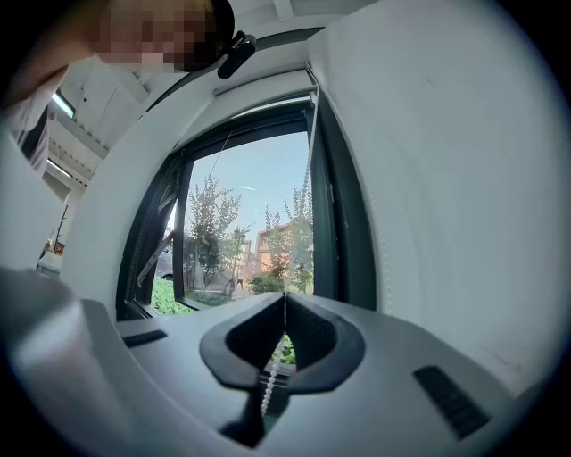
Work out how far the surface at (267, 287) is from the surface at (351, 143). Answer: 46.5 centimetres
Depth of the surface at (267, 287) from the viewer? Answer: 42.6 centimetres
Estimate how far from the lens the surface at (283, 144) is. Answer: 49.5 centimetres
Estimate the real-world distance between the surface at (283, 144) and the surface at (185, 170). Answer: 53.7 centimetres
